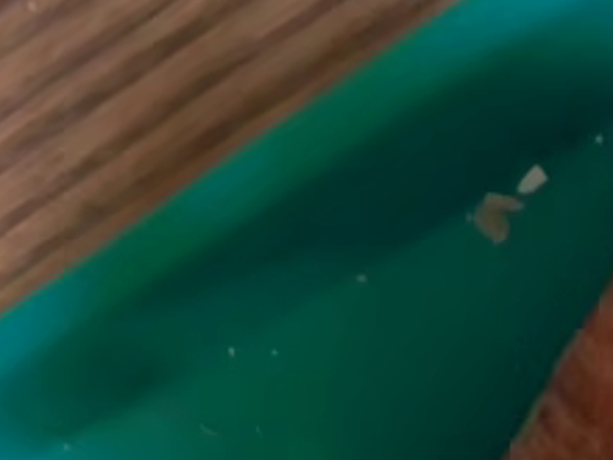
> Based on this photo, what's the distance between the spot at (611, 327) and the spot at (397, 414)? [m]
about 0.030 m
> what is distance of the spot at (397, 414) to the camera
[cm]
about 10.1 cm
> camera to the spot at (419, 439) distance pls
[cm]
about 10.1 cm
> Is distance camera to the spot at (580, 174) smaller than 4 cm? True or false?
false
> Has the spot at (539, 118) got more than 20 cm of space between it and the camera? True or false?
false
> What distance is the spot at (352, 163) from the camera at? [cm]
about 8.2 cm
